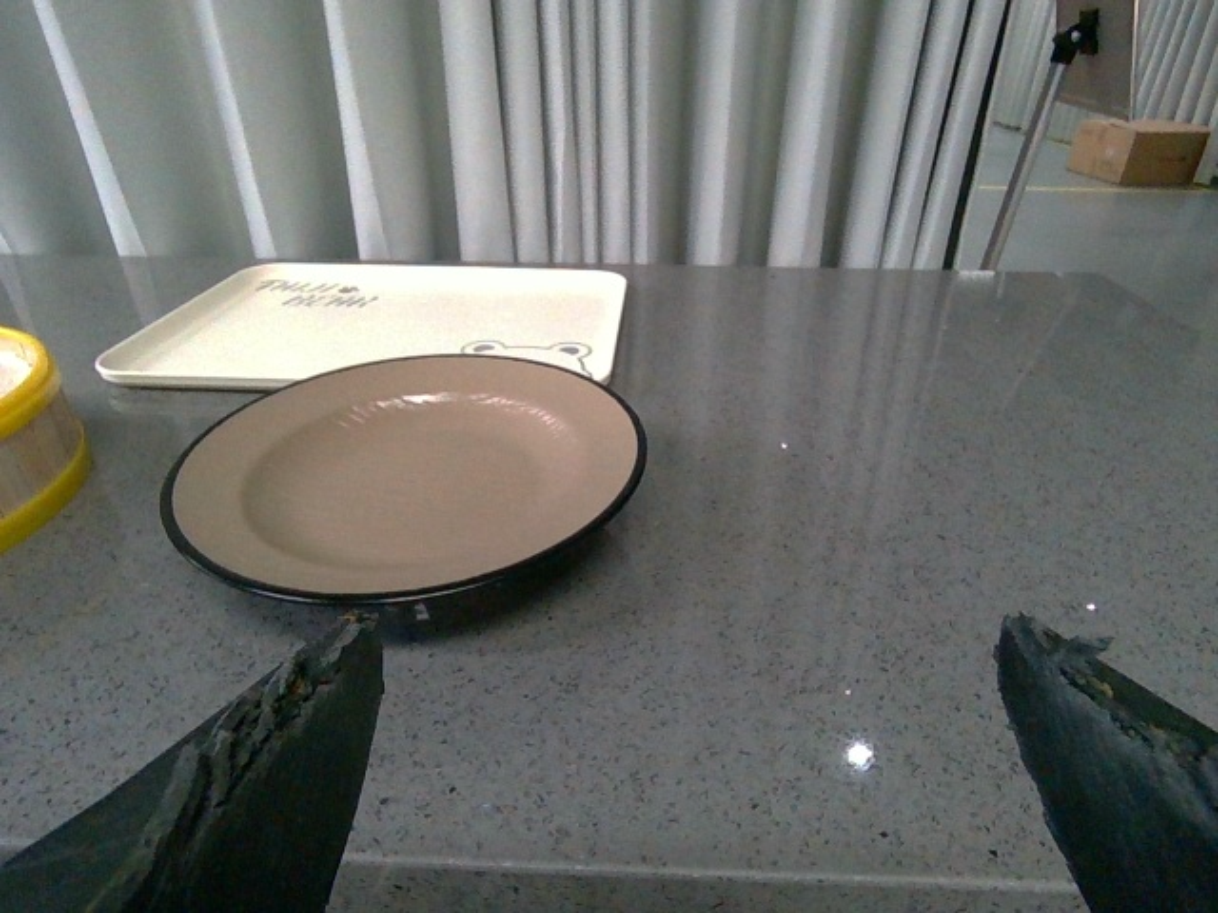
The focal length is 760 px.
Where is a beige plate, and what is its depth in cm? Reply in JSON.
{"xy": [394, 480], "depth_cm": 39.6}
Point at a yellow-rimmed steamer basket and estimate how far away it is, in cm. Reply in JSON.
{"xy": [44, 451], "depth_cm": 39.5}
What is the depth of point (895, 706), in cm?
28.9
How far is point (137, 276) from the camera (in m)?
0.79
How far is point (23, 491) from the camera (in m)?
0.38
